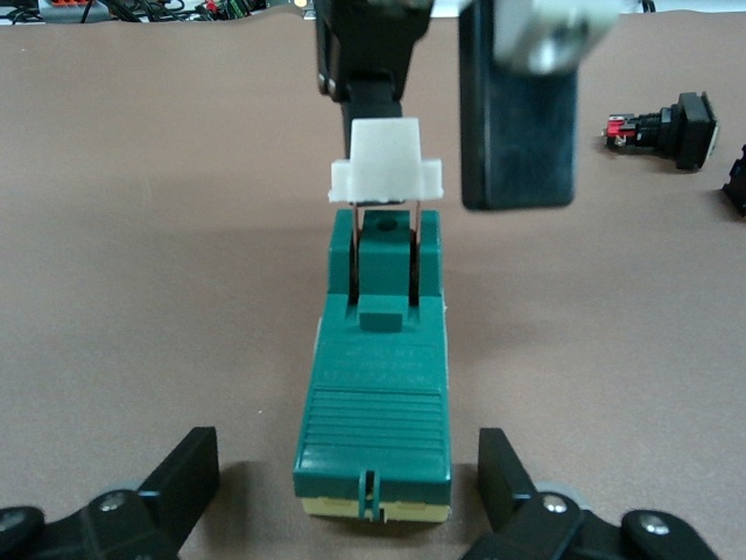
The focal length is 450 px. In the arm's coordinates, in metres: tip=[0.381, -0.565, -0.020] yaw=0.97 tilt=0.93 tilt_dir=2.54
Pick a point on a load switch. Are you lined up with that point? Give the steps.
Load switch: pixel (379, 385)
Spot straight below the gripper: (348, 455)
Offset right in the picture ≈ 0.012 m
Offset up in the picture ≈ 0.001 m
Picture right, in the arm's axes = (cos(yaw), sin(yaw)) = (cos(0.97), sin(0.97)) = (0.565, 0.825)
Picture up, in the arm's axes = (-sin(yaw), cos(yaw)) = (-0.825, 0.565)
Move = offset right × picture right + offset up × picture up = 0.012 × (0.565, 0.825) + 0.001 × (-0.825, 0.565) = (0.006, 0.010) m
Target = tip + move = (0.381, -0.565) + (0.006, 0.010) = (0.387, -0.555) m
Distance to move = √(0.006² + 0.010²) = 0.012 m
Lined up (within 0.02 m)? 0.012 < 0.02, so yes
